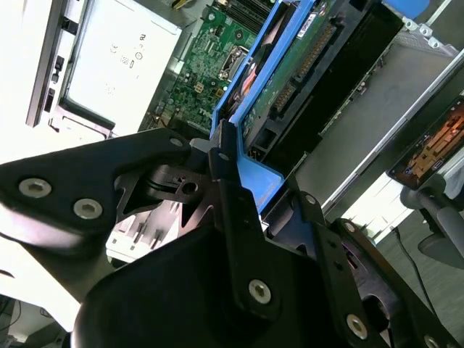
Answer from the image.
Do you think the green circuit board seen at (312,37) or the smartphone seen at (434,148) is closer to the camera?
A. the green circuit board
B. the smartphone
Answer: A.
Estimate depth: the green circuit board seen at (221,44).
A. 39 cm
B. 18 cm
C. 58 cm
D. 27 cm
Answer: A.
